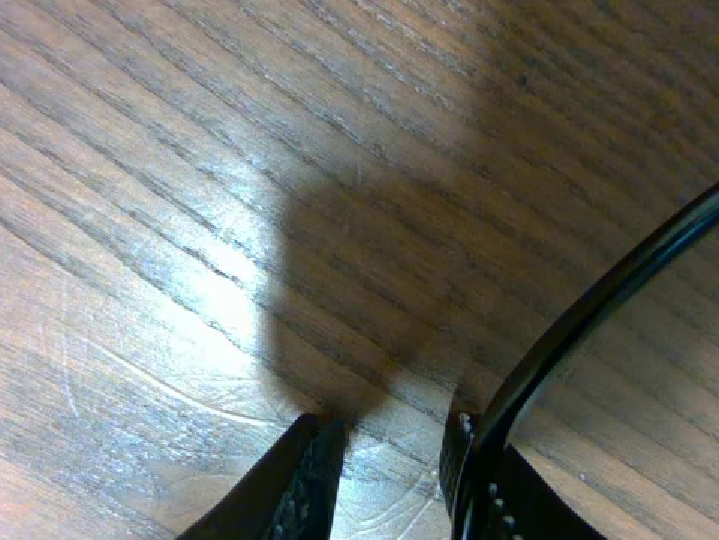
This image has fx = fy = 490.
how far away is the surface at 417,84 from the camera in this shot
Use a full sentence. The z-distance from the camera to the surface at 417,84 is 75mm.
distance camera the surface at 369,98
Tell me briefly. Measured from the camera, the surface at 369,98 is 76mm away.
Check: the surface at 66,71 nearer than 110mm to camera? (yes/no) yes
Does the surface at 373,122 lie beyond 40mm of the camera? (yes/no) yes
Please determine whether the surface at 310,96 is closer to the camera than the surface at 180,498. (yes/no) yes
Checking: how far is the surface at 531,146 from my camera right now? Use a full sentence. As far as I can tell, the surface at 531,146 is 76mm from the camera.
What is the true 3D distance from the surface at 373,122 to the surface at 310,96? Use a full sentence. The distance from the surface at 373,122 to the surface at 310,96 is 11mm.
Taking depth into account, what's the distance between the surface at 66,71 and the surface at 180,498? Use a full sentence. distance from the surface at 66,71 to the surface at 180,498 is roughly 84mm
